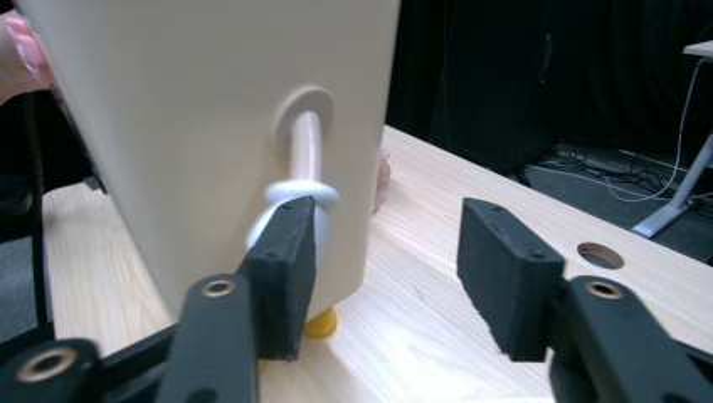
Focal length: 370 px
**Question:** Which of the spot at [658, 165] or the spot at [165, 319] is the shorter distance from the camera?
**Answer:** The spot at [165, 319].

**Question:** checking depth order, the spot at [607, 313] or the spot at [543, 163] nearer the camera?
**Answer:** The spot at [607, 313], by the look of it.

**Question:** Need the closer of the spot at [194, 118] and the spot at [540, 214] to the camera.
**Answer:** That would be the spot at [194, 118].

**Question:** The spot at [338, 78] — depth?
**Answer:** The camera is 17.2 cm from the spot at [338, 78].

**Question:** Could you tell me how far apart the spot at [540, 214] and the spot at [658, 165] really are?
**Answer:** ~197.6 cm

